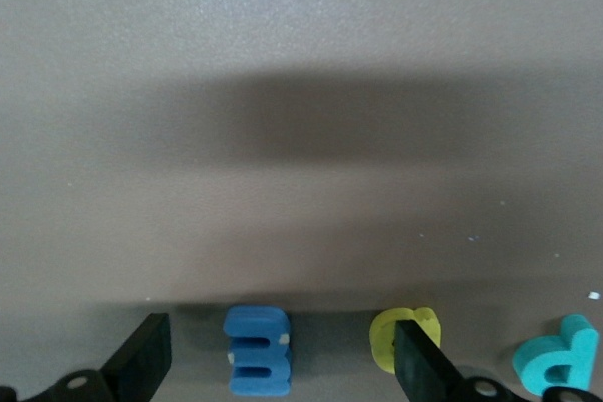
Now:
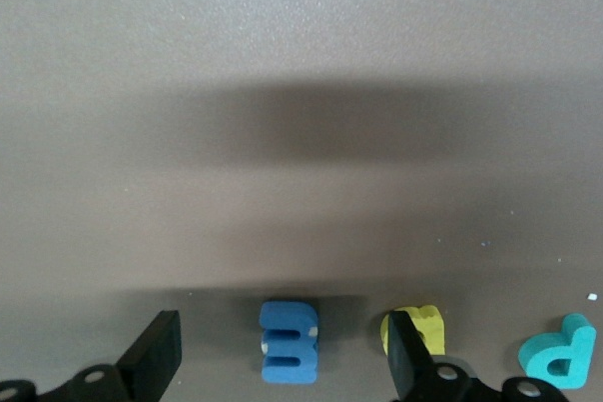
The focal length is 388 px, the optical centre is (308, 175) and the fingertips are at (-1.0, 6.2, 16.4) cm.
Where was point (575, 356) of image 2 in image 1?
[575, 362]
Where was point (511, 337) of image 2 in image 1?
[505, 341]
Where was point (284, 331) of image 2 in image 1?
[252, 338]
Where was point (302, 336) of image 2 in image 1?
[272, 344]
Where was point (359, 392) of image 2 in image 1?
out of view
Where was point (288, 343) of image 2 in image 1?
[256, 352]
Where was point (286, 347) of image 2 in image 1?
[254, 356]
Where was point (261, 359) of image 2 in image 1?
[228, 370]
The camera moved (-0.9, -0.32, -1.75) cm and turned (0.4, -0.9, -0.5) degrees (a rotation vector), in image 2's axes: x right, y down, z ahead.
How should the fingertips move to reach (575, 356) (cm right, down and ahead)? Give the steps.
In image 1: (575, 362)
Lens distortion: small
With the camera's turn undone = (575, 362) rotated by (-0.4, 0.9, 0.5) degrees = (583, 370)
Parallax in y = 370 − 356 = 14 px
Pixels from centre = 370 − 175 = 195 px
Depth = (focal length × move down − pixels from centre × move ahead) / parallax = (388 × (-0.32) − 195 × (-1.75)) / 14 = (-124.16 − (-341.25)) / 14 = 217.09 / 14 = 15.5 cm
Right of the camera ≈ 10.8 cm
Down from the camera ≈ 7.3 cm
From the fingertips = (right, down, depth) − fingertips = (10.8, 7.3, 15.5) − (-1.0, 6.2, 16.4) = (11.8, 1.1, -0.9) cm
Between the fingers? no
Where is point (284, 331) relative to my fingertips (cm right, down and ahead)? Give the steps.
In image 1: (252, 338)
Lens distortion: small
With the camera's turn undone = (252, 338) rotated by (-0.4, 0.9, 0.5) degrees = (257, 340)
Parallax in x = 257 − 284 = -27 px
Pixels from centre = 257 − 308 = -51 px
Depth = (focal length × move right − pixels from centre × move ahead) / parallax = (388 × (-0.9) − (-51) × (-1.75)) / (-27) = (-349.2 − 89.25) / (-27) = -438.45 / (-27) = 16.2 cm
Right of the camera = (x − centre x) × depth / focal length = (284 − 308) × 16.2 / 388 = -1.0 cm
Down from the camera = (y − centre y) × depth / focal length = (331 − 175) × 16.2 / 388 = 6.5 cm
From the fingertips = (right, down, depth) − fingertips = (-1.0, 6.5, 16.2) − (-1.0, 6.2, 16.4) = (0.0, 0.3, -0.2) cm
Between the fingers? yes
